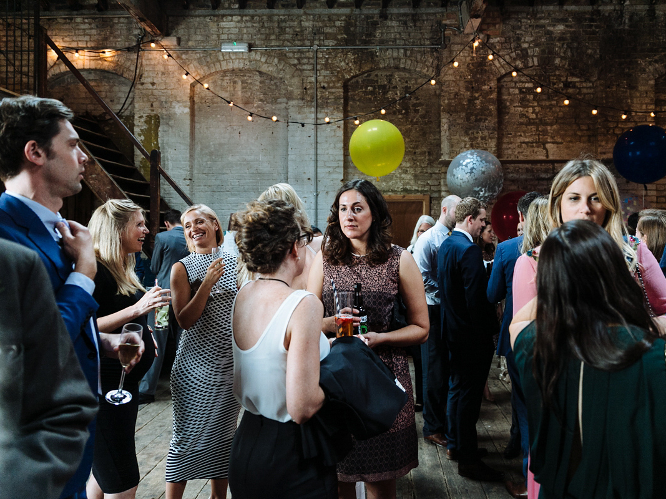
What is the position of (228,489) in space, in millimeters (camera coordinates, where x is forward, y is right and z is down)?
(2868, -634, 1454)

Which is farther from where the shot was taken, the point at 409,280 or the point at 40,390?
the point at 409,280

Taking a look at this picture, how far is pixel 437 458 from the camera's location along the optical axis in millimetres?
3210

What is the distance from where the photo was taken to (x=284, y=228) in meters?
1.48

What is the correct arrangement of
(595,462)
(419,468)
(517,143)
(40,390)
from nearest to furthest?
(40,390) → (595,462) → (419,468) → (517,143)

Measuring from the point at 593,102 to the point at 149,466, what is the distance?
833 cm

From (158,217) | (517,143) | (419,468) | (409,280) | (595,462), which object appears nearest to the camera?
(595,462)

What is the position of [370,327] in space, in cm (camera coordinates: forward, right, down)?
(199, 16, 33)

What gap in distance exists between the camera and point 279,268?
1485 millimetres

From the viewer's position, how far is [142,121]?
8.23 meters

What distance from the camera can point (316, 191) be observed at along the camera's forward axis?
8.12 meters

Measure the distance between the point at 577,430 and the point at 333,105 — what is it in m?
7.65

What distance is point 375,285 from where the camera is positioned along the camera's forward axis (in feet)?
6.51

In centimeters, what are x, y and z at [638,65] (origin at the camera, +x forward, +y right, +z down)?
(778, 515, -310)

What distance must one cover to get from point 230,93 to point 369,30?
2.65 metres

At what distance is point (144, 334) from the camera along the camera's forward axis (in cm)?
201

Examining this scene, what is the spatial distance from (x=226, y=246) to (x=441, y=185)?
499 centimetres

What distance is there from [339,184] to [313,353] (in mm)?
6967

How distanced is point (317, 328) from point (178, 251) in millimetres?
3494

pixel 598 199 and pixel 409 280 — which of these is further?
pixel 409 280

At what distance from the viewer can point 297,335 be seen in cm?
131

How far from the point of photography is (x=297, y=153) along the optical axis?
8.16m
